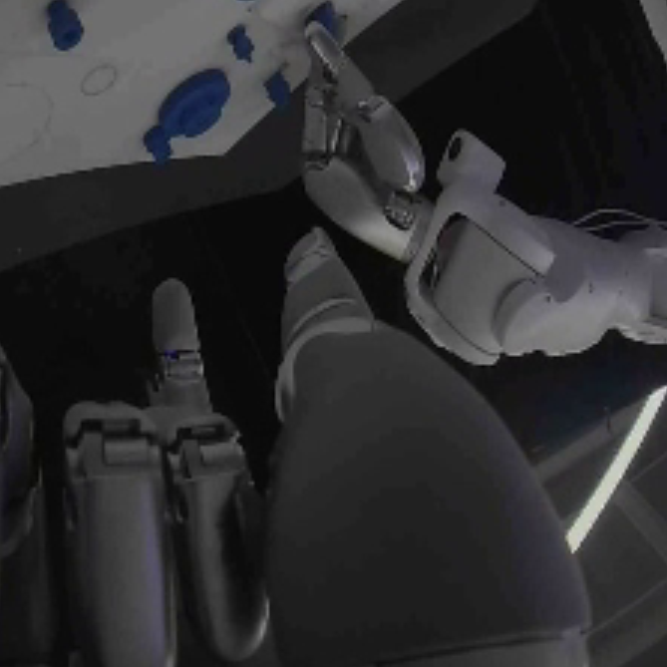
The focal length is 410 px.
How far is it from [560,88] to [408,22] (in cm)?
110.2

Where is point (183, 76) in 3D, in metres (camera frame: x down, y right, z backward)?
(-0.153, -0.104, -0.259)

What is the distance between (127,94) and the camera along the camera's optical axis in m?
0.229

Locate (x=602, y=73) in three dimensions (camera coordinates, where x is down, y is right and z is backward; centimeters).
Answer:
(-71.2, 93.7, -112.5)

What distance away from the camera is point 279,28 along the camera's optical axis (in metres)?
0.265

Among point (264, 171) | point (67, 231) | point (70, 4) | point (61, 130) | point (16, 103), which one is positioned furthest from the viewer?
point (264, 171)

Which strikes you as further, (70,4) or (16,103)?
(16,103)

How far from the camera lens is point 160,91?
25.5cm

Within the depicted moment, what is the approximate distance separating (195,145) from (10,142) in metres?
0.220

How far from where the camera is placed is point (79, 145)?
0.237 metres

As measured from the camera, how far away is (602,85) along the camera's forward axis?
113.4cm

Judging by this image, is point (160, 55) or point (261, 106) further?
point (261, 106)

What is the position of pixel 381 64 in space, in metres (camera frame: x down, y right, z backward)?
(-0.289, 0.071, -0.499)

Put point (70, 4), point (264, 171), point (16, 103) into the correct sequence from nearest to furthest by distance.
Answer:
point (70, 4) → point (16, 103) → point (264, 171)

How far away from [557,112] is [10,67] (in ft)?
4.889

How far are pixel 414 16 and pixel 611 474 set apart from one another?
1.741 m

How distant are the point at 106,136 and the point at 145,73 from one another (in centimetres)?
5.7

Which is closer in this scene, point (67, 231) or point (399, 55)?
point (67, 231)

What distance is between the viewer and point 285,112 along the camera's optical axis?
18.16 inches

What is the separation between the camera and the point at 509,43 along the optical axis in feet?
3.884

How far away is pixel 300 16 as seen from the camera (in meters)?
0.266

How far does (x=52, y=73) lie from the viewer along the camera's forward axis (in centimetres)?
16.3

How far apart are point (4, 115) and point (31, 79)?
0.025m
